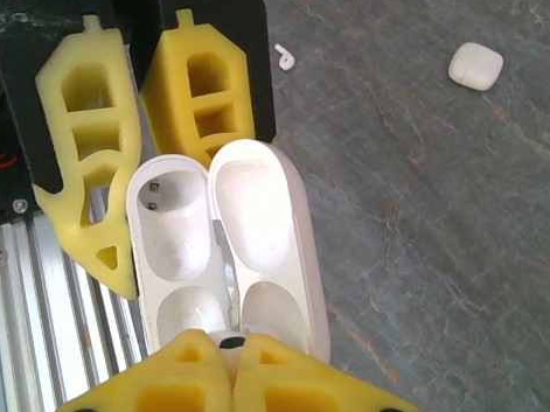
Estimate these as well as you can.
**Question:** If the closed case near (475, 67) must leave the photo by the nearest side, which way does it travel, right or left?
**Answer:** right

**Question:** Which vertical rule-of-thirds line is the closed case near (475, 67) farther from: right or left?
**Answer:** left

